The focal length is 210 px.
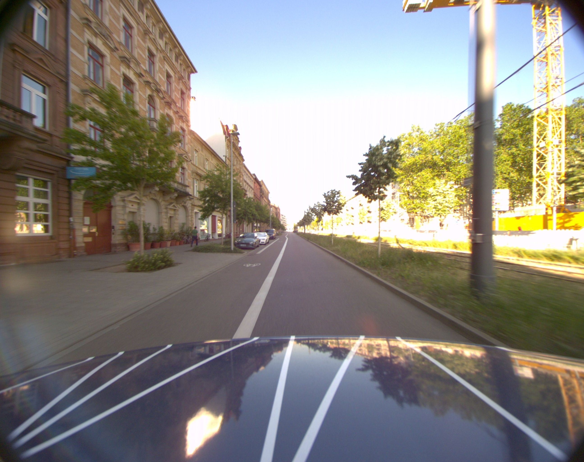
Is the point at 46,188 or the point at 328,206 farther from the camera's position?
the point at 328,206

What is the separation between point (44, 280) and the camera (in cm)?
653

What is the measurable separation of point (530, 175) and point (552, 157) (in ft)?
33.9

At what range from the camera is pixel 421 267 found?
773cm

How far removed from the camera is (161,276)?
25.1 feet

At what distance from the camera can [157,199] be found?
54.8 ft

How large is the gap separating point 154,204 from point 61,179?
700 cm

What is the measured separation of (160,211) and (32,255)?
8.89 m

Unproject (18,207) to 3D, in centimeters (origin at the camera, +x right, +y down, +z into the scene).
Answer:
(-1183, -111, 882)

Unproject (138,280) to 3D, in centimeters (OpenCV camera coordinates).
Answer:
(-524, 158, 696)

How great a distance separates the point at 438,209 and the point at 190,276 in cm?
2000

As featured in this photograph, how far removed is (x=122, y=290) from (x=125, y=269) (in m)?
2.39

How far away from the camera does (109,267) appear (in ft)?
28.6

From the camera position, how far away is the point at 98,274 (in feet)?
25.7

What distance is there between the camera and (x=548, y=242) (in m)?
11.3

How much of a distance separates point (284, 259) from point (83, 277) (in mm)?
8432

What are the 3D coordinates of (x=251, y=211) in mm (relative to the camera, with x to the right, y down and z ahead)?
(-5697, -2947, 28001)

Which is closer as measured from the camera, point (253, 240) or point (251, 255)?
point (251, 255)

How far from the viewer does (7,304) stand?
4.53 meters

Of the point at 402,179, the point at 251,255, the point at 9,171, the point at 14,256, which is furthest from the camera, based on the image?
the point at 402,179

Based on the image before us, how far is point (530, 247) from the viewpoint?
1222cm

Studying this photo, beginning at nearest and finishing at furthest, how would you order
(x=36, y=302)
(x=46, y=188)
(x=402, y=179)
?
(x=36, y=302) → (x=46, y=188) → (x=402, y=179)

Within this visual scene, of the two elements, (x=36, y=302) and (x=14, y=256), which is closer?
(x=36, y=302)
